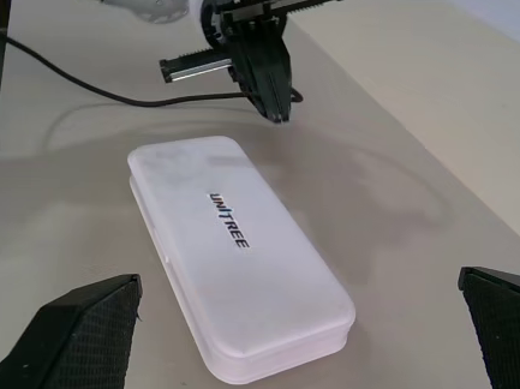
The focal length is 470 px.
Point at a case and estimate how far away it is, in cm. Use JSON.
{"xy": [267, 310], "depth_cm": 24.8}
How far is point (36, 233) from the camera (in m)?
0.307
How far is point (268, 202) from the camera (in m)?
0.314
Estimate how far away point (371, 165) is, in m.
0.411
